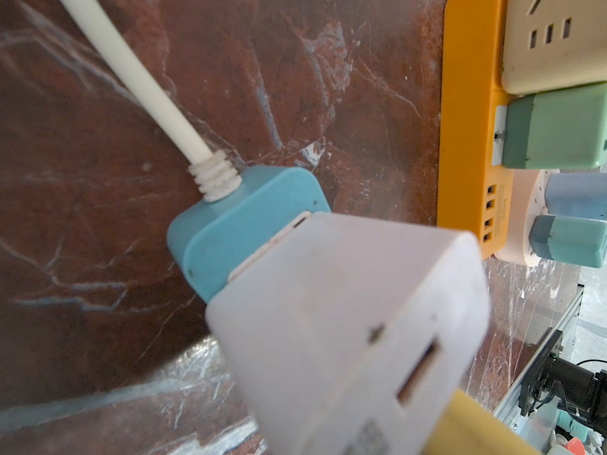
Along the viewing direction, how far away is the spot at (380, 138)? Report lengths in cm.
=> approx. 14.1cm
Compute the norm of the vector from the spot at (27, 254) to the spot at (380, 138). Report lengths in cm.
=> approx. 14.6cm
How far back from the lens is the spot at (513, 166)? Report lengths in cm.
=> approx. 15.8cm
